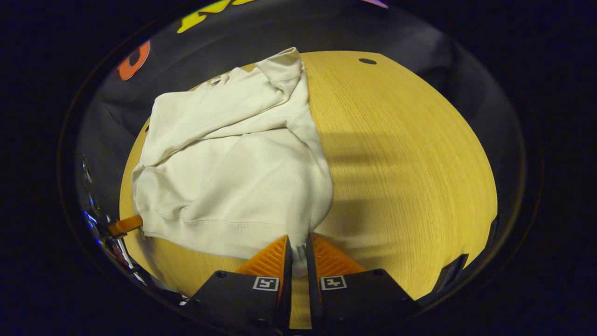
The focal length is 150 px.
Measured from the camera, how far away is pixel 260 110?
0.207 meters

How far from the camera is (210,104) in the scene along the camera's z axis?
0.263m

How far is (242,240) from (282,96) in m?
0.232

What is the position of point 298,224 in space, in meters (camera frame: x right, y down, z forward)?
(-0.001, 0.058, 0.136)

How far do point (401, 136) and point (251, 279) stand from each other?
24.1cm

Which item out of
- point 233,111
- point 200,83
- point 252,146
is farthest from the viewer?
point 200,83

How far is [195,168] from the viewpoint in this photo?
0.617 feet

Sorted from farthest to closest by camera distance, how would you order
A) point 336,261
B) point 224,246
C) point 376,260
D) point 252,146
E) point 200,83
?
1. point 200,83
2. point 252,146
3. point 224,246
4. point 376,260
5. point 336,261

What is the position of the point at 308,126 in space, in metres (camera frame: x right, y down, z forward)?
(0.013, -0.066, 0.185)

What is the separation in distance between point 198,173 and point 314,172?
16.4 centimetres

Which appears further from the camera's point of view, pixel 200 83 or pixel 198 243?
pixel 200 83

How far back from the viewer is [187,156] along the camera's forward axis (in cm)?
20.2

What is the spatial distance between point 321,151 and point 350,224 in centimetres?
9.6

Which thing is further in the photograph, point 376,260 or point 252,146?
point 252,146

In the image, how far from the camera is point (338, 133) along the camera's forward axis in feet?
0.617

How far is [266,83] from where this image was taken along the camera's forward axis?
255 millimetres

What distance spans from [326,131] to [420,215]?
0.173 m

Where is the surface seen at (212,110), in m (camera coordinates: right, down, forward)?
(-0.174, -0.141, 0.244)

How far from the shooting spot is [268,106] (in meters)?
0.208

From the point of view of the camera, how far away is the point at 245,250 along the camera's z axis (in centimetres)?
13.3

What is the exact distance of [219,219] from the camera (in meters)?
0.152

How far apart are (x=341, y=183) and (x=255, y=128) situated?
0.140 m

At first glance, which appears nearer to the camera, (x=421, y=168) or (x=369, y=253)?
(x=369, y=253)
